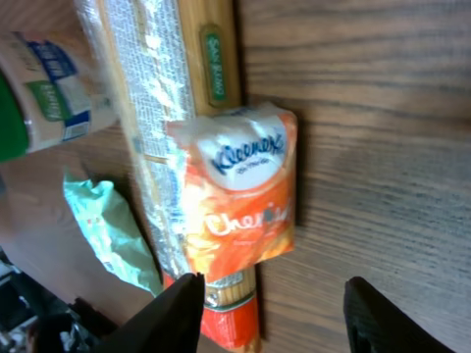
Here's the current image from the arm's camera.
### First claim: the teal packet near x=98, y=205 is not nearer the camera than the bottle near x=35, y=98. Second claim: the bottle near x=35, y=98 is not nearer the camera than the teal packet near x=98, y=205. Which is accurate, the first claim or the second claim?
the first claim

### Assuming the bottle near x=35, y=98 and the teal packet near x=98, y=205 were identical in real size, which would cover more pixels, the bottle near x=35, y=98 or the teal packet near x=98, y=205?
the bottle

### Drag the bottle near x=35, y=98 horizontally toward the nearest side edge of the frame. Which of its sides is at the back, right or left?
right

